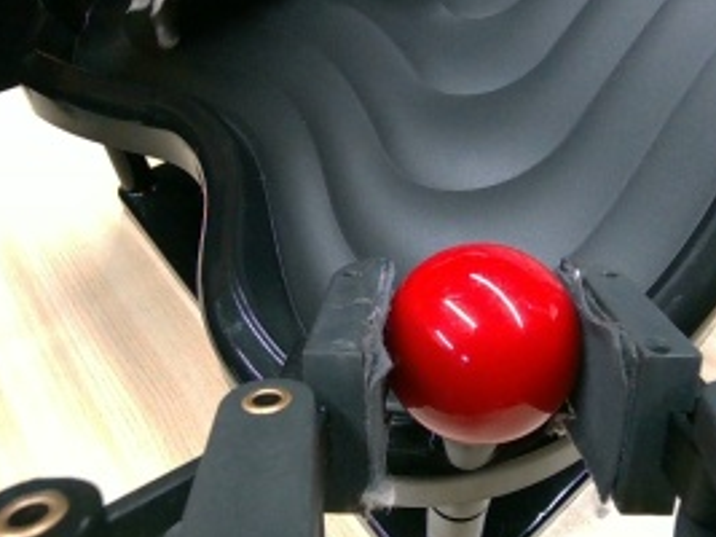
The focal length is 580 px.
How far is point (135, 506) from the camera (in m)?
0.063
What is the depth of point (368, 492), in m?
0.078
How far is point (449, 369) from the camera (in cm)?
8.7
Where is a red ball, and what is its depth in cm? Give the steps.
Pixel: (484, 334)
Edges: (484, 245), (484, 441)
Apparent span = 441 - 245 = 196 px
Physical span ~ 3.1 cm
Distance from the camera = focal length * physical span / apparent span = 580 * 3.1 / 196 = 9.2 cm
